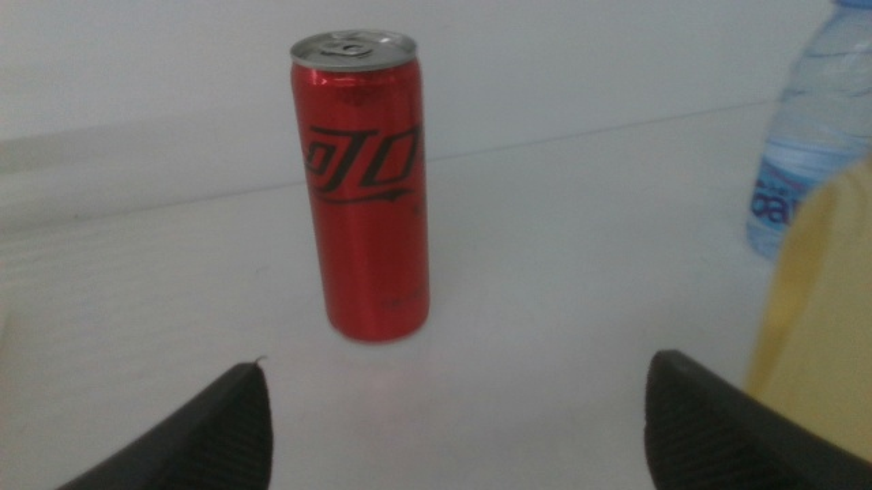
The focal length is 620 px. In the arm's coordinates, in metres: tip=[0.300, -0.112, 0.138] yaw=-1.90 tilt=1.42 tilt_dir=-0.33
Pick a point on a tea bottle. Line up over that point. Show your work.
Tea bottle: at (818, 327)
Spot straight below the gripper: below the image
Gap right in the image ≈ 0.111 m
Gap up in the image ≈ 0.060 m
Image right, in the arm's axes = (cos(yaw), sin(yaw)) = (cos(-1.90), sin(-1.90)) = (-0.323, -0.946)
Image up, in the arm's axes = (-sin(yaw), cos(yaw)) = (0.946, -0.323)
Move = gap right × image right + gap up × image up = 0.111 × (-0.323, -0.946) + 0.060 × (0.946, -0.323) = (0.021, -0.124) m
Goal = tip + move = (0.300, -0.112) + (0.021, -0.124) = (0.321, -0.236) m
Length of the move = √(0.021² + (-0.124)²) = 0.126 m
Lined up already (within 0.02 m)? 0.126 ≥ 0.02, so no
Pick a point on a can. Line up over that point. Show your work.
Can: at (363, 184)
Spot straight below the gripper: below the image
Gap right in the image ≈ -0.036 m
Gap up in the image ≈ 0.154 m
Image right, in the arm's axes = (cos(yaw), sin(yaw)) = (cos(-1.90), sin(-1.90)) = (-0.323, -0.946)
Image up, in the arm's axes = (-sin(yaw), cos(yaw)) = (0.946, -0.323)
Move = gap right × image right + gap up × image up = -0.036 × (-0.323, -0.946) + 0.154 × (0.946, -0.323) = (0.157, -0.016) m
Goal = tip + move = (0.300, -0.112) + (0.157, -0.016) = (0.457, -0.128) m
Length of the move = √(0.157² + (-0.016)²) = 0.158 m
Lined up already (within 0.02 m)? 0.158 ≥ 0.02, so no
